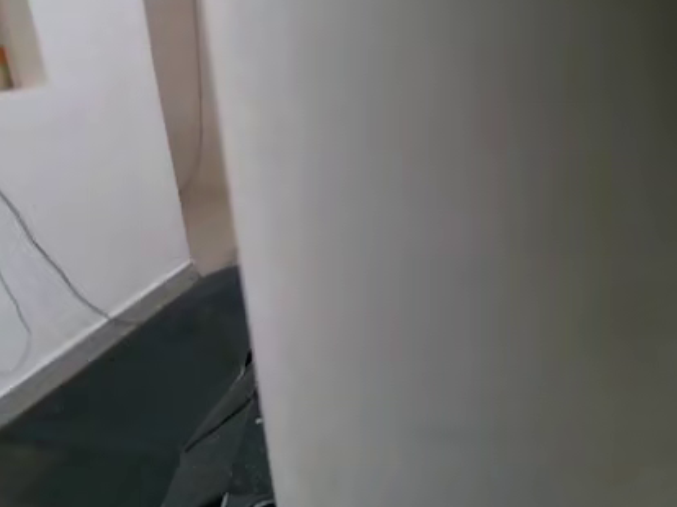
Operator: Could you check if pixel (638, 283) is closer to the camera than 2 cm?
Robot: No.
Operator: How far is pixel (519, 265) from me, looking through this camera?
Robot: About 4.6 cm.
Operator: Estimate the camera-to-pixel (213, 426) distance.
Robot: About 7.9 cm.
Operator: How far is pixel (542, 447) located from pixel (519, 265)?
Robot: About 1.6 cm.
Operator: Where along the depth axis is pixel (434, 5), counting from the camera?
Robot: About 4.2 cm.
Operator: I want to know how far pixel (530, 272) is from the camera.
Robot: About 4.6 cm.
